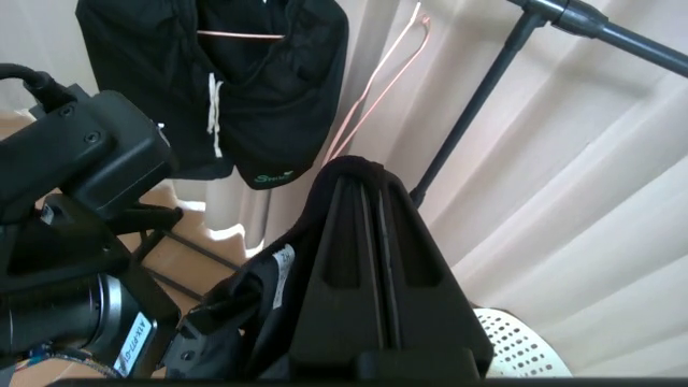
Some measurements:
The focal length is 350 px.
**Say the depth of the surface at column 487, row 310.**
114.4 cm

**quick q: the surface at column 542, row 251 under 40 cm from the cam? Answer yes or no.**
no

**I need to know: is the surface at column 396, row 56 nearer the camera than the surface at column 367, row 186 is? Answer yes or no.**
no

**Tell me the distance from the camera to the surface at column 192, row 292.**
123.4 cm

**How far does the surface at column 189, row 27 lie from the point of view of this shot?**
50.0 cm

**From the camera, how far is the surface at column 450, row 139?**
54.0 cm

